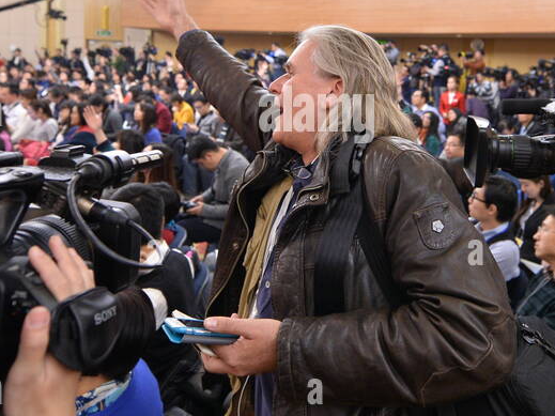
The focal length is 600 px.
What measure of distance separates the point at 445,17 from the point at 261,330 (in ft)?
48.5

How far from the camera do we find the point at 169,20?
1.83 metres

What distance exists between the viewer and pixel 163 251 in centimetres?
179

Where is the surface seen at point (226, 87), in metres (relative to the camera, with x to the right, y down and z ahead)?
(-0.14, -0.36, 1.75)

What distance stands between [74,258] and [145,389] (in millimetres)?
894

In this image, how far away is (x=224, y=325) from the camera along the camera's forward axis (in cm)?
103

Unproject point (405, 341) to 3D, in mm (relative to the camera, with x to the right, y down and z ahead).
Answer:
(212, 214, 984)

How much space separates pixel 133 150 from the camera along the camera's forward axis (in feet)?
15.3

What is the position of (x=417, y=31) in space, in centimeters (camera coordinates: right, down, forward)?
(365, -459, 1502)

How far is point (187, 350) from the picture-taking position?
2325mm

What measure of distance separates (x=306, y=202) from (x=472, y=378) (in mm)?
408

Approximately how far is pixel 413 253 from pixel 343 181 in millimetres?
184

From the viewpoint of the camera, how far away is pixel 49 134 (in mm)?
6439

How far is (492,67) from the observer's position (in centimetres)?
1411

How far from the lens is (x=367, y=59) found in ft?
4.16

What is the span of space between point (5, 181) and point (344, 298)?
594mm

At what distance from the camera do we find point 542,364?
45.5 inches
